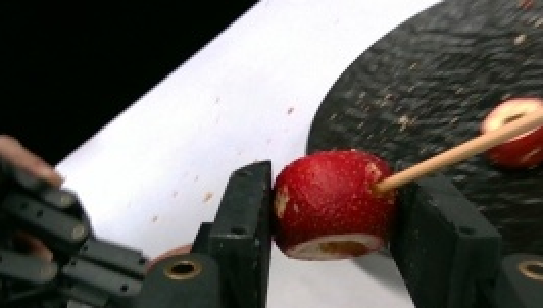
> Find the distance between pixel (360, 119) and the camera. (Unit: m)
The camera is 0.266 m from pixel (360, 119).
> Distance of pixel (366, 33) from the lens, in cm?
Maybe 37.0 cm.
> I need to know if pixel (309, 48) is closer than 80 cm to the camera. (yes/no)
yes
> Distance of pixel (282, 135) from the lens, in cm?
It's roughly 33.1 cm from the lens.
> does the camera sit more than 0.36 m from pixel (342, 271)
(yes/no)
no
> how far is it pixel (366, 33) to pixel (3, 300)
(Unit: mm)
About 310 mm apart.
